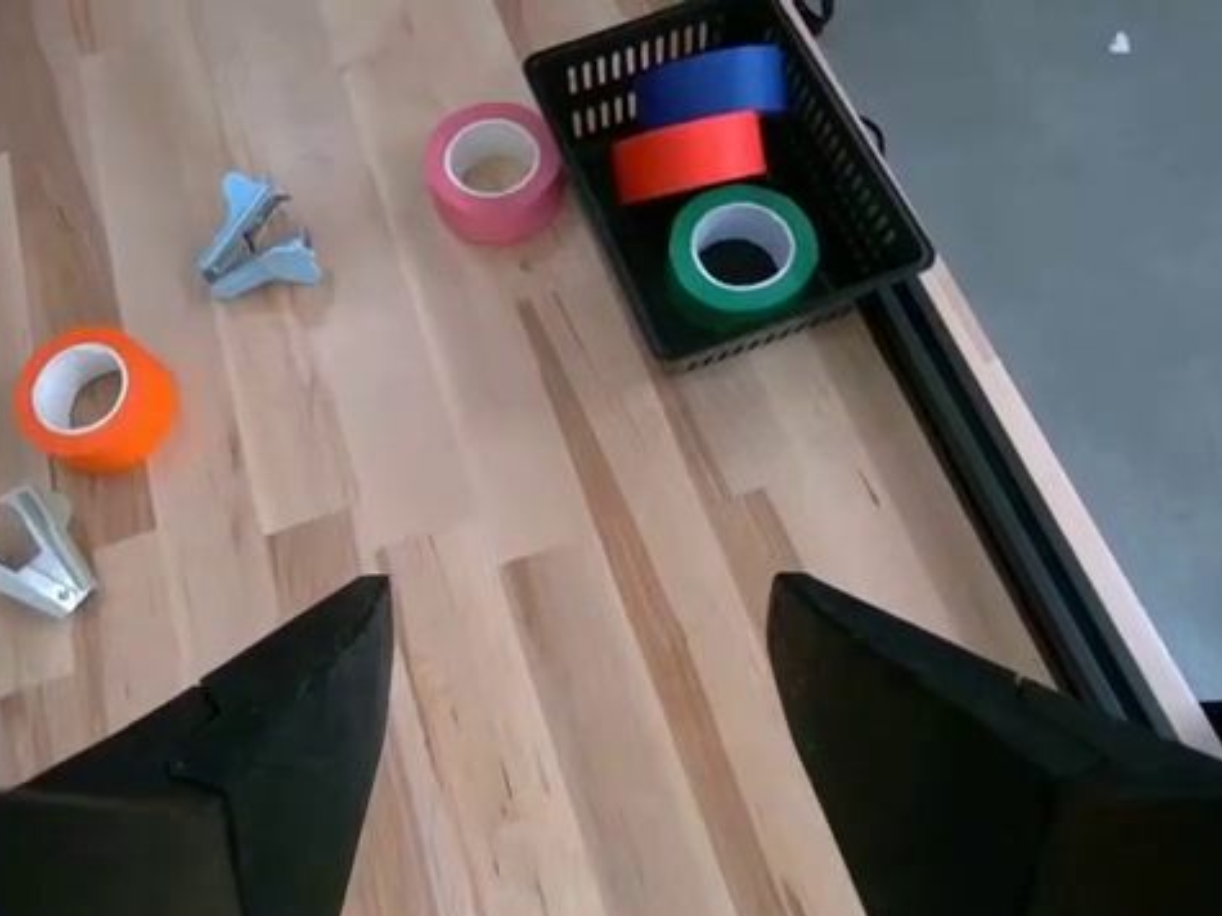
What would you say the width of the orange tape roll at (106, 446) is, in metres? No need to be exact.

About 0.07 metres.

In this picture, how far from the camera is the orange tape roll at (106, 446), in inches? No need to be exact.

About 14 inches.

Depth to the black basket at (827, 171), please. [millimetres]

About 348 millimetres.

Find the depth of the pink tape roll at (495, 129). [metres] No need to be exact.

About 0.39 metres.

